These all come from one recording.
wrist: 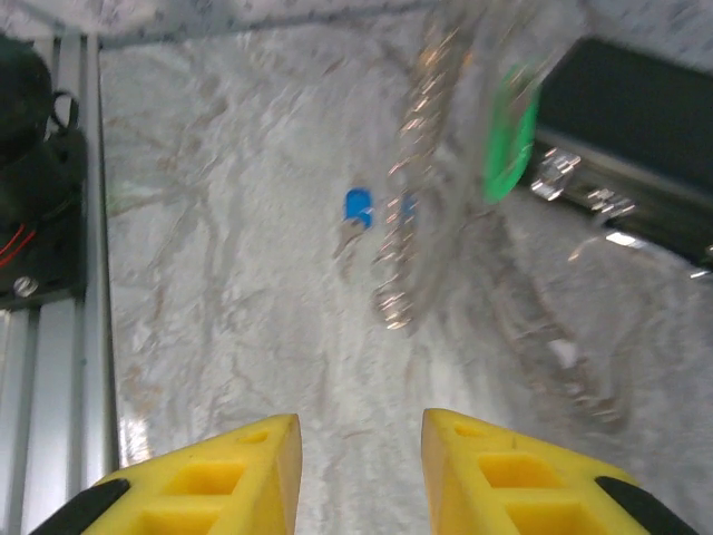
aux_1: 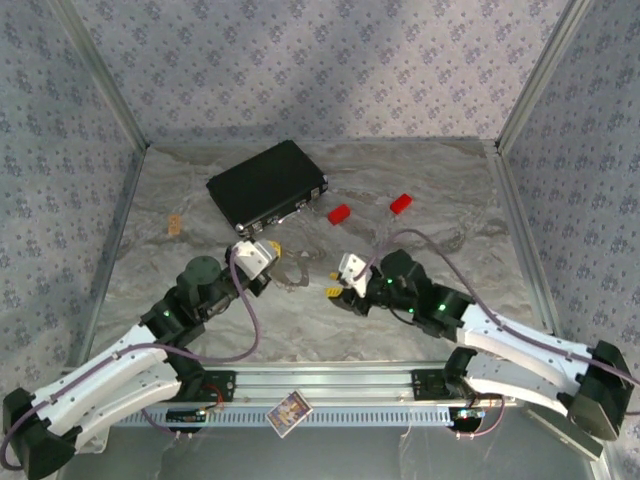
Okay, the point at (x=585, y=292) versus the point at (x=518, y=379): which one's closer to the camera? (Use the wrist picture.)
The point at (x=518, y=379).
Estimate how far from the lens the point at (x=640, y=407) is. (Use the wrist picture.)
About 28.1 cm.
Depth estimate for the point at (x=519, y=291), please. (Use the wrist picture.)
About 33.3 cm.
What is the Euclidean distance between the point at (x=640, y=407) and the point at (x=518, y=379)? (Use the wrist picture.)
About 7.9 cm.
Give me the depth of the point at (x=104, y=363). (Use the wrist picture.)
About 28.6 cm.
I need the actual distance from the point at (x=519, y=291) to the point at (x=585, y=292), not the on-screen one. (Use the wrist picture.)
About 5.2 cm.
